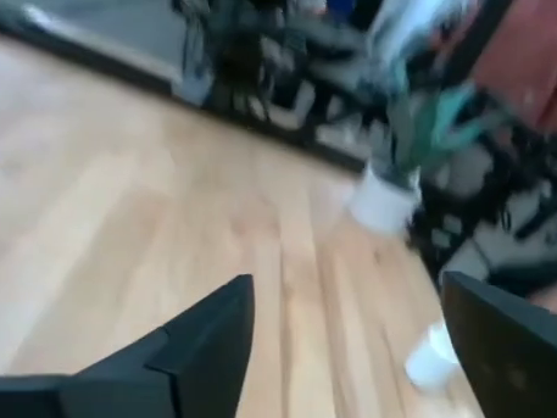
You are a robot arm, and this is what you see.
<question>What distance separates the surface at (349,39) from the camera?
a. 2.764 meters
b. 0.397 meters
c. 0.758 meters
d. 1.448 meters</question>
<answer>d.</answer>
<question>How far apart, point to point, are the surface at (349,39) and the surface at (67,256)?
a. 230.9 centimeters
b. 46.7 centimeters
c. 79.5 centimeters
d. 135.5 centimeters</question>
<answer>d.</answer>
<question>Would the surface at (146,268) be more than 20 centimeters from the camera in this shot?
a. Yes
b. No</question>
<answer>a.</answer>
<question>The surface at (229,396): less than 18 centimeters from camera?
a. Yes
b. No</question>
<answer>a.</answer>
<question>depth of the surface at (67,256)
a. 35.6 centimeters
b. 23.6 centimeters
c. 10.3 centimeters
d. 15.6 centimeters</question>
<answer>a.</answer>
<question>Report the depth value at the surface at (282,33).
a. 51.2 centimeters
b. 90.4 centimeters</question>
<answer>a.</answer>
